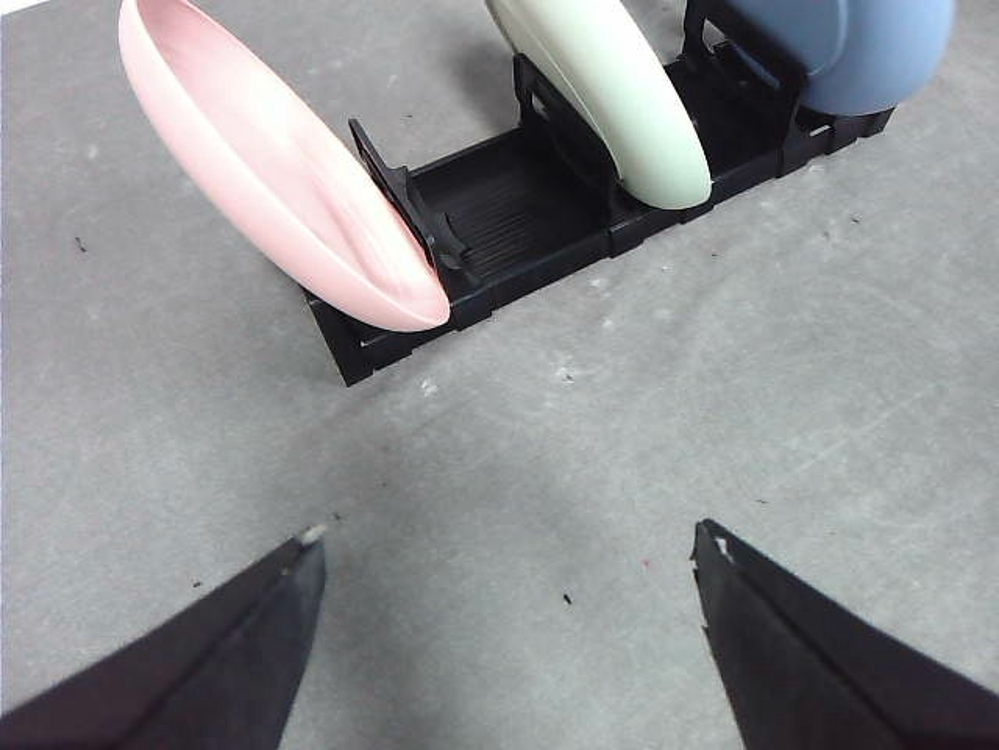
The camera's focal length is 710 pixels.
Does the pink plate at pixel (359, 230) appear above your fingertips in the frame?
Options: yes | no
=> yes
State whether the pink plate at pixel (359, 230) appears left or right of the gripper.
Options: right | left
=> left
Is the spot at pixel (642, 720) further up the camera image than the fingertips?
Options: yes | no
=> no
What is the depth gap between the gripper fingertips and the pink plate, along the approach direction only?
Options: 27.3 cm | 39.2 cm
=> 27.3 cm
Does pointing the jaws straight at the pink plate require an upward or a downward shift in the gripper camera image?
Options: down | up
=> up
